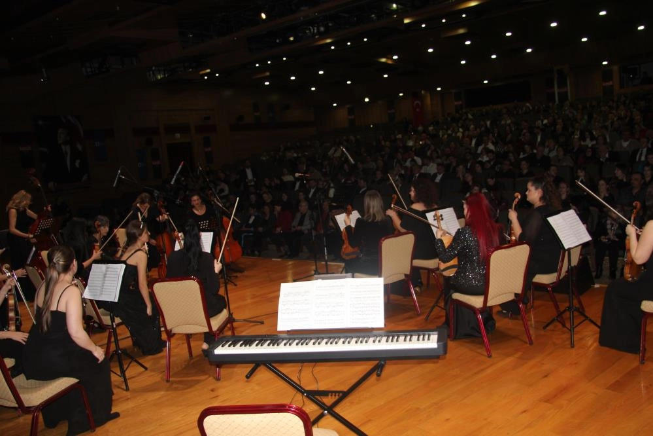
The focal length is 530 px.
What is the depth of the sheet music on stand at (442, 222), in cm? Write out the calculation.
Edge pixels: (442, 208), (452, 236)
Actual span ≈ 29.1 cm
Span in pixels = √((452 − 442)² + (236 − 208)²) = 30 px
Distance = focal length × actual span / span in pixels = 530 × 29.1 / 30 = 514.1 cm
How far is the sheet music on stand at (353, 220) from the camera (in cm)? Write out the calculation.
Edge pixels: (337, 223), (360, 215)
Actual span ≈ 29.3 cm
Span in pixels = √((360 − 337)² + (223 − 215)²) = 24 px
Distance = focal length × actual span / span in pixels = 530 × 29.3 / 24 = 647.0 cm
